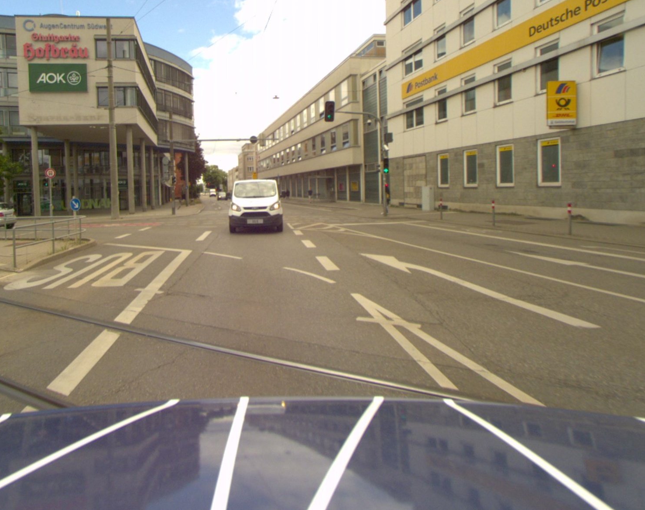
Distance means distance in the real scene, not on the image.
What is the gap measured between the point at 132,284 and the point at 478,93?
19410mm

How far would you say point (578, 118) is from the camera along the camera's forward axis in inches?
627

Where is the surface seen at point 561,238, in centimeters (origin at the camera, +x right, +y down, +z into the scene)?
(677, -61, 1333)

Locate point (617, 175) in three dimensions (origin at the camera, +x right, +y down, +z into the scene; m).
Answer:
(9.53, -2.79, 15.22)

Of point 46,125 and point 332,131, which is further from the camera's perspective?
point 332,131

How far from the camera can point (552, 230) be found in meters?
15.0

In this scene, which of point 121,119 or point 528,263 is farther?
point 121,119

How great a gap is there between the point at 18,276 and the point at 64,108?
76.5 feet

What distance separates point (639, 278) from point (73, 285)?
10.1 m

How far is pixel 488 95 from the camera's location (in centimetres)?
1998

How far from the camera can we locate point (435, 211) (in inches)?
987

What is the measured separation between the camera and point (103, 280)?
24.2 feet

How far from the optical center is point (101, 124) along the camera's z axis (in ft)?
82.7

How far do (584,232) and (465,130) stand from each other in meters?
9.17

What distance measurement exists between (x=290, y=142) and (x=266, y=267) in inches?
2045

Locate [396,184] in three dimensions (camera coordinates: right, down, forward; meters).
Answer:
(4.87, -5.05, 29.30)

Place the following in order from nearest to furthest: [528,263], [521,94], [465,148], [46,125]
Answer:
[528,263], [521,94], [465,148], [46,125]

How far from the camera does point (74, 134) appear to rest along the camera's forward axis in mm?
28861

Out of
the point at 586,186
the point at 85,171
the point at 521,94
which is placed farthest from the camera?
the point at 85,171

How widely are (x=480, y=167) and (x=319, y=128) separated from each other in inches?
1030

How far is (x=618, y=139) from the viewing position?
590 inches

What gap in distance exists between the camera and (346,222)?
19.4 m

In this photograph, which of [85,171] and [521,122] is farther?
[85,171]
